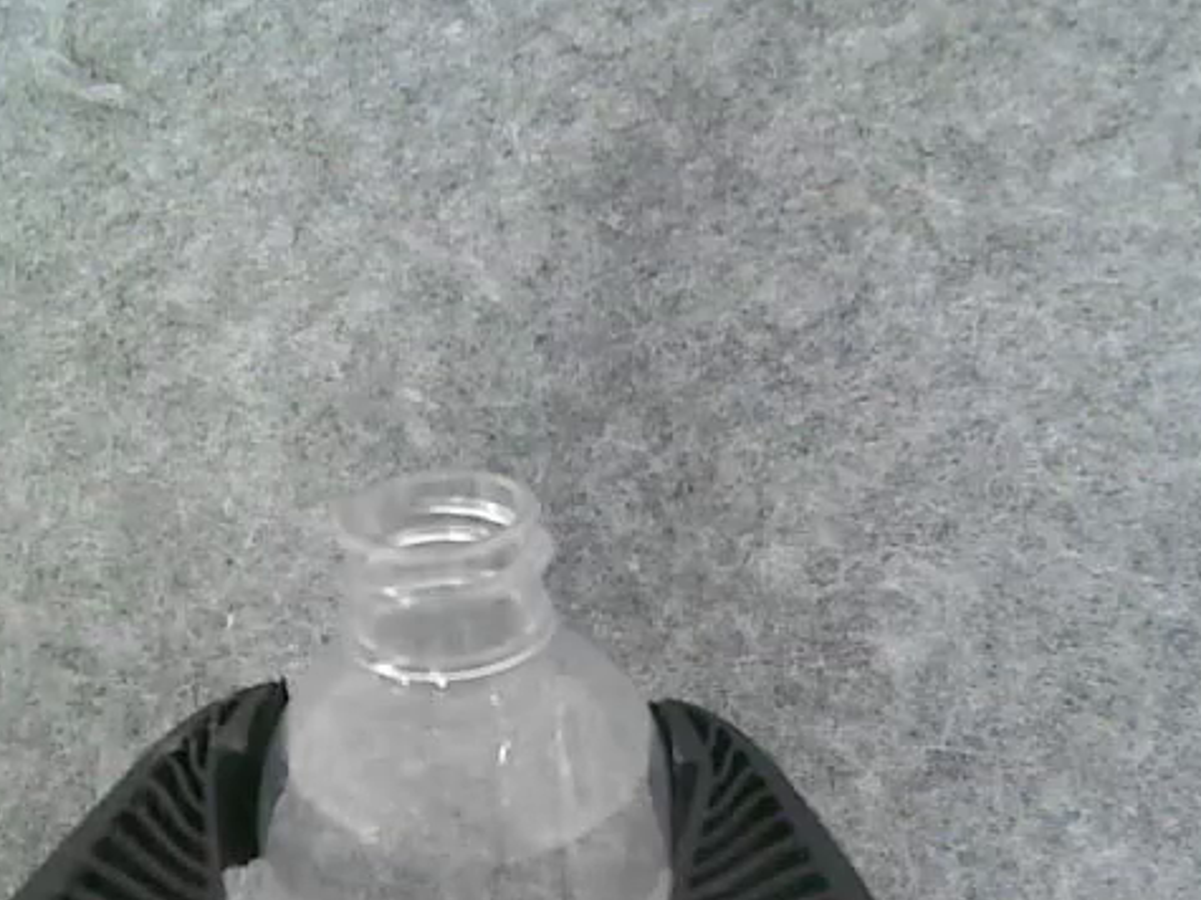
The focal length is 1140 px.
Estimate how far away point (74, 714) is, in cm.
21.0
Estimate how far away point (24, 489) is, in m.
0.224
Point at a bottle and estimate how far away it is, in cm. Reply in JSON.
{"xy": [466, 815], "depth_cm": 12.0}
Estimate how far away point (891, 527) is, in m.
0.200
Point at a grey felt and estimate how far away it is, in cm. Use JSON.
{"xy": [853, 271], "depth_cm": 21.3}
